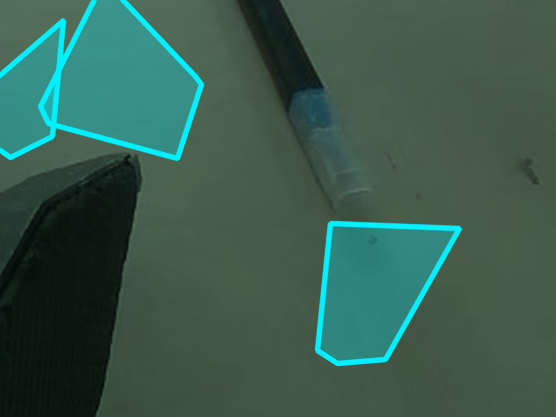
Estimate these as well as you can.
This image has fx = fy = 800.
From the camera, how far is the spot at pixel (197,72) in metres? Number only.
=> 0.208
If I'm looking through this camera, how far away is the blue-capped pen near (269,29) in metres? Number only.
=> 0.214
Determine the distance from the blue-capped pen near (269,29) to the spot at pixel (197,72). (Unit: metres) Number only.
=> 0.024
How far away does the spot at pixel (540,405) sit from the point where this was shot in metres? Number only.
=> 0.169
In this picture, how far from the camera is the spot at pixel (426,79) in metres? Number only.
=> 0.220
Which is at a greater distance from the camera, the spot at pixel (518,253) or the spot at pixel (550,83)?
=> spot at pixel (550,83)
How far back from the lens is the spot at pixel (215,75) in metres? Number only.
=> 0.208
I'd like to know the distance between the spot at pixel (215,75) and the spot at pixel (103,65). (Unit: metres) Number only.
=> 0.029
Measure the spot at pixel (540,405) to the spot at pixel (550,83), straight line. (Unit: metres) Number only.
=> 0.102
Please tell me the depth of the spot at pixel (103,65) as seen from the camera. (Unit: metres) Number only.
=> 0.205
